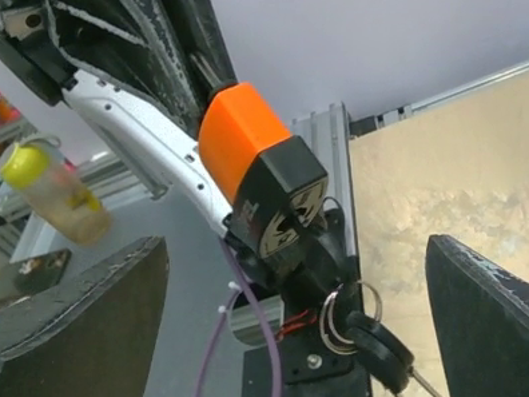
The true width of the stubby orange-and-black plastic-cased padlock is 0.028 m.
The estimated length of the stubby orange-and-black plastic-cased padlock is 0.046 m.
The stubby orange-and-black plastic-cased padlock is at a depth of 0.164 m.
